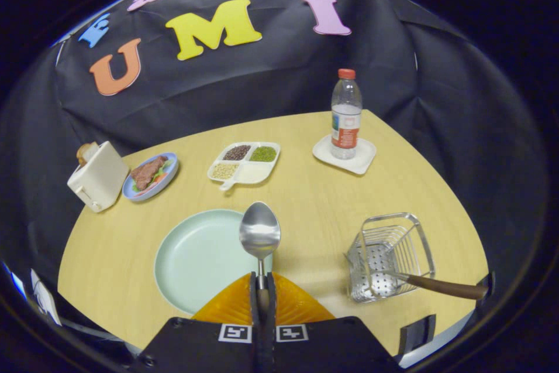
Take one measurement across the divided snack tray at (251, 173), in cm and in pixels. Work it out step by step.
Actual size ≈ 18.1 cm
Opposite edges: (207, 171), (279, 155)
Apparent size = √((279 - 207)² + (171 - 155)²) = 74 px
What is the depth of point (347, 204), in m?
0.320
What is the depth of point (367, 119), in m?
0.545
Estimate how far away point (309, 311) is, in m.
0.080
